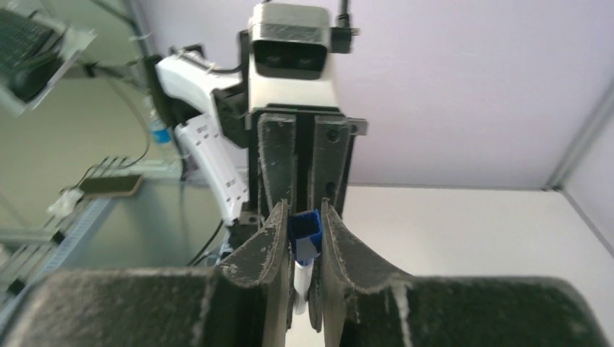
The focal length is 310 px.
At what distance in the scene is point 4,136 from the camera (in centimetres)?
105.1

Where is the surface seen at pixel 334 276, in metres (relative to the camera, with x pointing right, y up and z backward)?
(0.006, -0.023, -0.071)

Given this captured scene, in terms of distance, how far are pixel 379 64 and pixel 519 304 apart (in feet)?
2.326

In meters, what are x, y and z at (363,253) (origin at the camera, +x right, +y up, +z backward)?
(0.015, -0.022, -0.088)

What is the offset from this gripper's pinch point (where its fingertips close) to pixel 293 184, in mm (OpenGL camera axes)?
(-8, 10, -39)

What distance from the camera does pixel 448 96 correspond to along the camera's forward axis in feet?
2.349

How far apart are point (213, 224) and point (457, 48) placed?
0.667 m

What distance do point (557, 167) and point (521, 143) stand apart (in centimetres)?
13.6

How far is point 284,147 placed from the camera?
187 mm

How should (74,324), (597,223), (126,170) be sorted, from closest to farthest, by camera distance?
(74,324)
(597,223)
(126,170)

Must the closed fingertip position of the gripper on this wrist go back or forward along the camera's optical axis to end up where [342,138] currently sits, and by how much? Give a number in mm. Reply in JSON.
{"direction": "forward", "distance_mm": 39}

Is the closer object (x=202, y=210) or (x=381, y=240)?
(x=381, y=240)

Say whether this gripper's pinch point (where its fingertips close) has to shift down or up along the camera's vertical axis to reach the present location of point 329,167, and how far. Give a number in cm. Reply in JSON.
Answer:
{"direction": "up", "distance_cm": 2.1}

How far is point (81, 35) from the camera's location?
1.850 ft

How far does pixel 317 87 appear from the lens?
0.200m

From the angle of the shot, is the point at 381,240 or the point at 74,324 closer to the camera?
the point at 74,324

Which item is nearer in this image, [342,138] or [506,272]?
[342,138]

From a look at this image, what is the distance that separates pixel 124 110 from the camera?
0.886 m

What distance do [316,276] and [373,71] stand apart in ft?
2.003

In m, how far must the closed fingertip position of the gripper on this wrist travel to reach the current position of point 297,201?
0.041

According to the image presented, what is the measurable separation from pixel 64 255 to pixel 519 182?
45.00 inches

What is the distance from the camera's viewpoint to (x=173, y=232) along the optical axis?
0.727 metres

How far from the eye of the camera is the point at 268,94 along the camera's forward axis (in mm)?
199

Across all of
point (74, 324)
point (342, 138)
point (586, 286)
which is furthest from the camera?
point (586, 286)

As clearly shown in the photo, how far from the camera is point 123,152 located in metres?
0.950

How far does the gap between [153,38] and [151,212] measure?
0.408 m

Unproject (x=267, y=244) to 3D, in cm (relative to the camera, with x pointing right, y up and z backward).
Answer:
(-1.3, -2.1, -9.4)
